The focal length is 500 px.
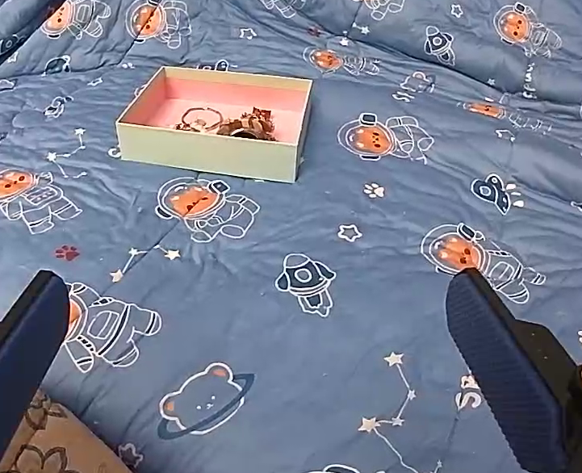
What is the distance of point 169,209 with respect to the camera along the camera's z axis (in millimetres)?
471

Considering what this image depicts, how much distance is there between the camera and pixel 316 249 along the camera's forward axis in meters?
0.436

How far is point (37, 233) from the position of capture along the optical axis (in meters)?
0.413

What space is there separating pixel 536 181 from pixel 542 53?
309mm

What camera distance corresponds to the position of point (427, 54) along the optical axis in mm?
722

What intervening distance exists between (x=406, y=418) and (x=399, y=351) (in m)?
0.057

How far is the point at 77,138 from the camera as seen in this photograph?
1.804 ft

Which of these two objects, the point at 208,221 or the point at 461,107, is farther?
the point at 461,107

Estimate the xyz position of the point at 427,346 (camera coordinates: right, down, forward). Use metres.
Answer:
(0.102, 0.086, 0.360)

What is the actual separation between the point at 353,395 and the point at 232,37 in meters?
0.612

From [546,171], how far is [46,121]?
611 mm

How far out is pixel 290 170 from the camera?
50.8cm

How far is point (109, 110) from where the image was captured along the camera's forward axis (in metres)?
0.597

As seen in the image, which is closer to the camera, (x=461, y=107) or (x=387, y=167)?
(x=387, y=167)

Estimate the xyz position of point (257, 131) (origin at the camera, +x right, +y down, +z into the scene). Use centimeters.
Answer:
(-3.8, -12.0, 56.2)

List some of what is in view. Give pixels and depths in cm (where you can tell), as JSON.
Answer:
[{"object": "box", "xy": [209, 159], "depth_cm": 51.2}, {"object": "jewelry", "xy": [240, 127]}]

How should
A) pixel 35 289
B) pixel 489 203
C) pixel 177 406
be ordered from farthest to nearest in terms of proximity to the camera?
pixel 489 203 → pixel 177 406 → pixel 35 289

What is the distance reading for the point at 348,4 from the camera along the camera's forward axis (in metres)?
0.730
